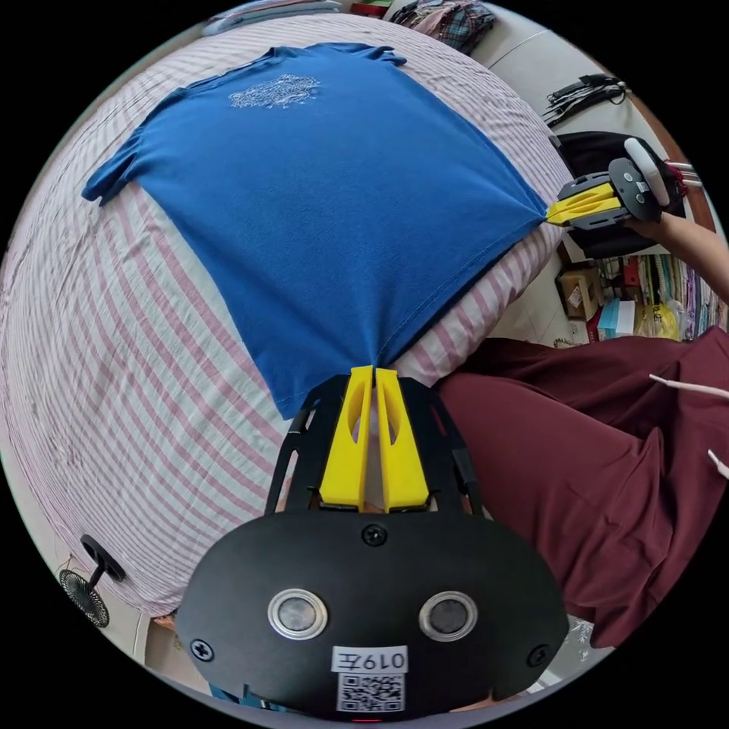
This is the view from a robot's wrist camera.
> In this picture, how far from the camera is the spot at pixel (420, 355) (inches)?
9.9 inches
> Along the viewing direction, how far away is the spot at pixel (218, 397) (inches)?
8.3 inches
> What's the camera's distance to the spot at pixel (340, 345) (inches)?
9.1 inches
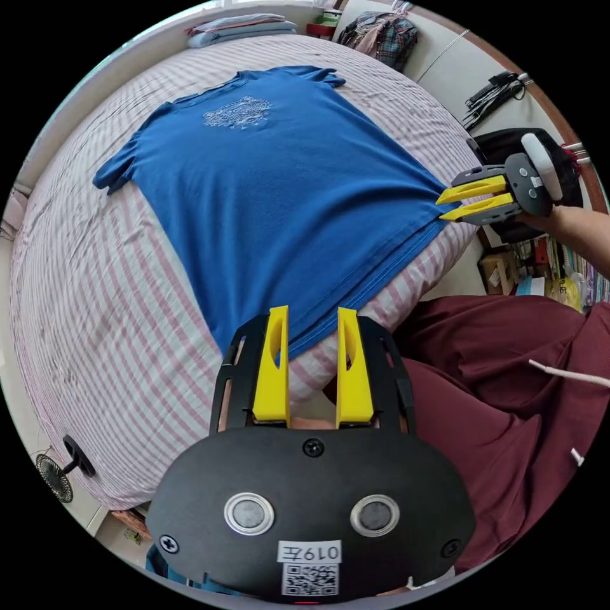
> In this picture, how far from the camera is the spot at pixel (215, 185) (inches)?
9.2 inches
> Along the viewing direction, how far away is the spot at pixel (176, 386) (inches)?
9.3 inches
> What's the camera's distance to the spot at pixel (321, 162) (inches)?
10.0 inches
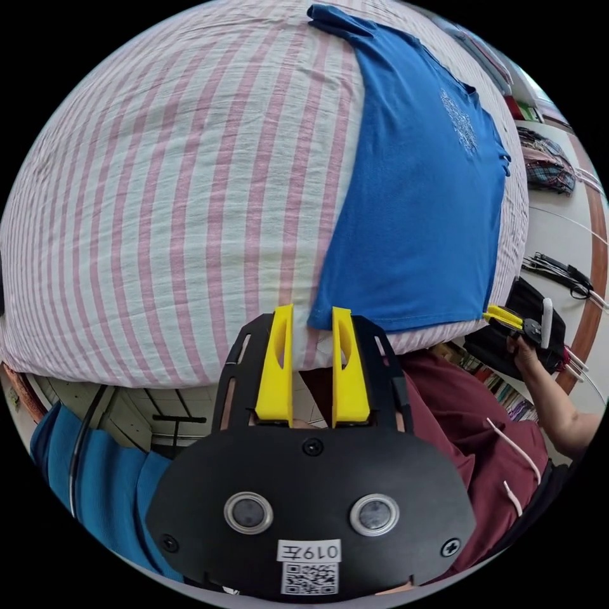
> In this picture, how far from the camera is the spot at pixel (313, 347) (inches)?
9.4 inches
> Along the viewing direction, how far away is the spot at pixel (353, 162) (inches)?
6.3 inches
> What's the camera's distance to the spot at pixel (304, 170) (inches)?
6.1 inches
